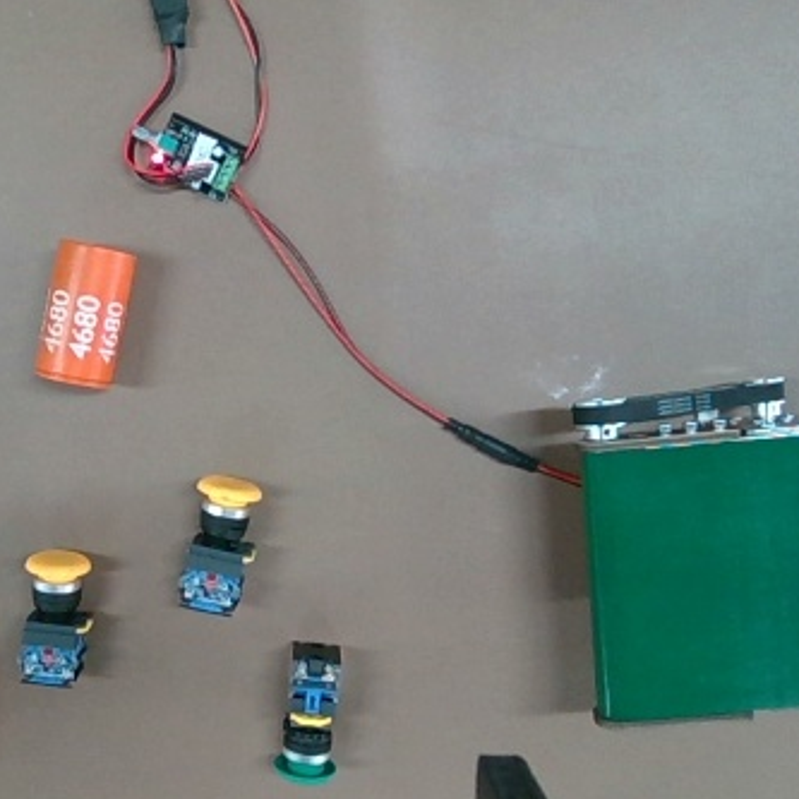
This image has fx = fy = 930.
If objects were handed over in order from the top of the image to the bottom, which of the orange cylinder at (92, 277) or the yellow-capped button at (53, 565) would be handed over first?
The orange cylinder.
Hit the orange cylinder at (92, 277) from its left side, as seen in the image: would it move toward the picture's middle?
Yes.
